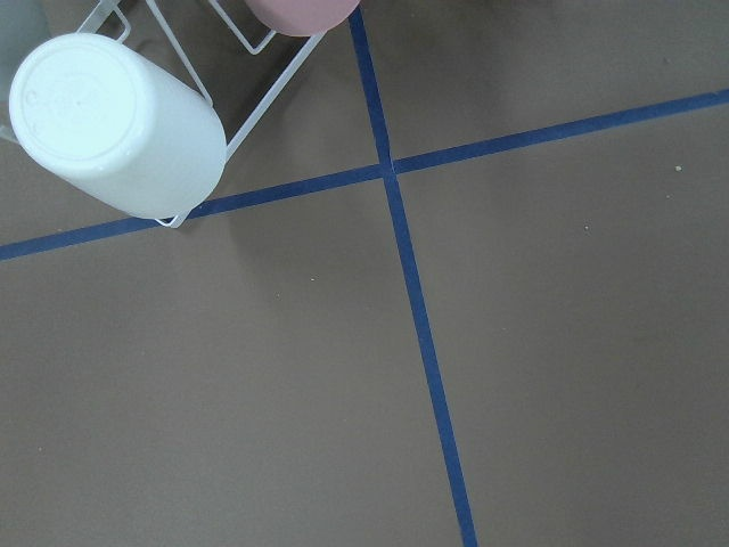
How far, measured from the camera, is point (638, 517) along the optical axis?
362 mm

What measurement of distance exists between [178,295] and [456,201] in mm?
200

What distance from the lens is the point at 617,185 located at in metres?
0.36

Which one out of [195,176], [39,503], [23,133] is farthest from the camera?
[39,503]

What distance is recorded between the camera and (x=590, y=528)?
0.36 meters

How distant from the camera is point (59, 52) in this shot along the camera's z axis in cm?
20.1

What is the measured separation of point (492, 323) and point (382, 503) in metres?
0.14

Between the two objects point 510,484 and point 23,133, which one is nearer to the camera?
point 23,133

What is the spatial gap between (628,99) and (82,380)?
1.374 ft

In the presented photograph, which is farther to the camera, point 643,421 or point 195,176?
point 643,421

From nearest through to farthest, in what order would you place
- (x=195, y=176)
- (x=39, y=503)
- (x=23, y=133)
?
(x=23, y=133) → (x=195, y=176) → (x=39, y=503)

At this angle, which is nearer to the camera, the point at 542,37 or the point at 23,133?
the point at 23,133

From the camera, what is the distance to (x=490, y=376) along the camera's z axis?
0.36 meters

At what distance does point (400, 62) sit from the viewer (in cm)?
36.3

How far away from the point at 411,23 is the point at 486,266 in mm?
174

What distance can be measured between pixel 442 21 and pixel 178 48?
180 millimetres

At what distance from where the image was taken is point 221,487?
360mm

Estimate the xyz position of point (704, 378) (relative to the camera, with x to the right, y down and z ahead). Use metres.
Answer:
(0.233, 0.070, 0.363)

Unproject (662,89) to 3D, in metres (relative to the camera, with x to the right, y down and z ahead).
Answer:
(0.205, -0.129, 0.364)

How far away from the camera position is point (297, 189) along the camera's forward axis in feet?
1.19

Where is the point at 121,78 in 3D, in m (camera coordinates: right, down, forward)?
(-0.094, -0.076, 0.203)

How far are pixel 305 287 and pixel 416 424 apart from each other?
0.12 m

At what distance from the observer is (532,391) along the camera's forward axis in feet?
1.19
